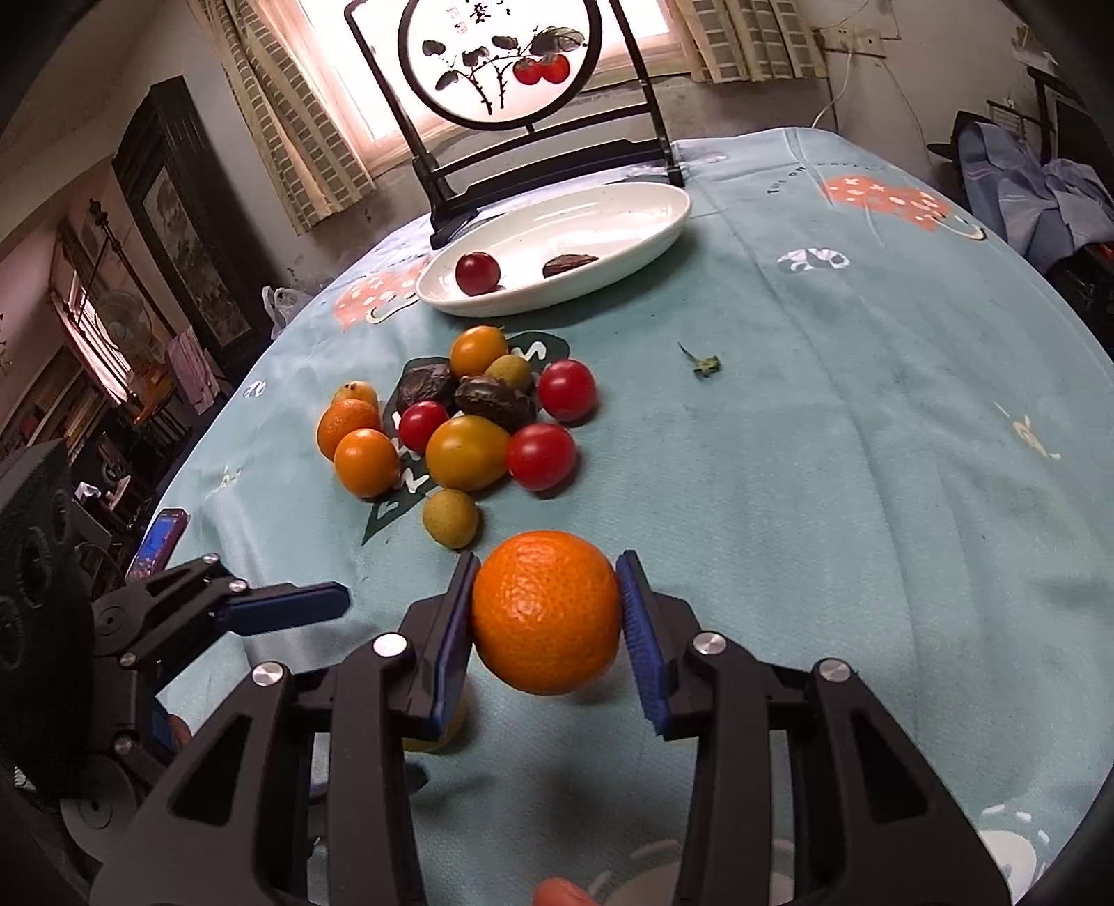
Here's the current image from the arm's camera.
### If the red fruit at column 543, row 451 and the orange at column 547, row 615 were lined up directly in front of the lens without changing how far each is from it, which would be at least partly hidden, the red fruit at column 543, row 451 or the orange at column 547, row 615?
the red fruit

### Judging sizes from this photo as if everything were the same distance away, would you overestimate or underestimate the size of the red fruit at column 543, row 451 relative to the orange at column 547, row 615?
underestimate

